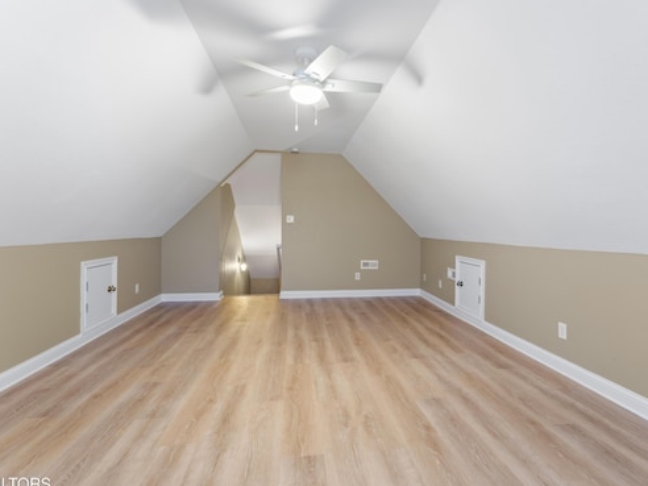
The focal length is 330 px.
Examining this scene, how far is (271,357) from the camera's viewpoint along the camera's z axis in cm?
313

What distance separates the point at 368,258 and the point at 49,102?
4.45 m

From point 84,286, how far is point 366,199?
3.91 meters

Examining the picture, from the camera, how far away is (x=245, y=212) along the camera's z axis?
794 centimetres

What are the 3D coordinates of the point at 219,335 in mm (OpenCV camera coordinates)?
(-1120, 998, 3802)

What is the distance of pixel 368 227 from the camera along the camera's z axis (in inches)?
221

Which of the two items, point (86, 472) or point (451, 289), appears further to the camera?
point (451, 289)

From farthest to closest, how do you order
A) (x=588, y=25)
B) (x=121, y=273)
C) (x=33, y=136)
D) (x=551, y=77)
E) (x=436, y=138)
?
(x=121, y=273) > (x=436, y=138) > (x=33, y=136) > (x=551, y=77) > (x=588, y=25)

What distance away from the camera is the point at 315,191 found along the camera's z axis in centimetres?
554

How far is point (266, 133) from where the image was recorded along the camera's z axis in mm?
4396

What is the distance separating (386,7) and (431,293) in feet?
13.6

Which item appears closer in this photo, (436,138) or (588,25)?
(588,25)

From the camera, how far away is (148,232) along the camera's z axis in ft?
15.9

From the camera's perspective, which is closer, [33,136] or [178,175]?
[33,136]

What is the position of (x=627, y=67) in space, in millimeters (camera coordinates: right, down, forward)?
(1340, -772, 1306)

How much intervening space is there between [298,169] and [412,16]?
11.8ft

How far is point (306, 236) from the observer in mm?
5580

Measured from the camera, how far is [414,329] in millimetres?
3829

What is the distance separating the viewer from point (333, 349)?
3.27 metres

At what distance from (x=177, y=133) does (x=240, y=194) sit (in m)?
3.93

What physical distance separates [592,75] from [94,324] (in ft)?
15.2

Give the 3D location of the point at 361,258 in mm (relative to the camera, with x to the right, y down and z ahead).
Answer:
(671, 255, 5617)

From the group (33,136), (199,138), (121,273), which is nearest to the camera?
(33,136)
